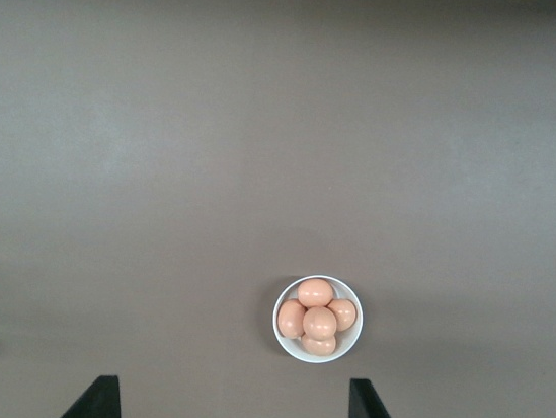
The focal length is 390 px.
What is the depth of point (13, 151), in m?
0.545
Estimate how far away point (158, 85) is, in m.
0.533
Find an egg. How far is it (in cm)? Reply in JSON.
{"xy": [314, 292], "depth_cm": 51.2}
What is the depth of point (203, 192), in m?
0.547
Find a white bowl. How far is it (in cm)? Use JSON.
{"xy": [345, 339], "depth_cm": 53.1}
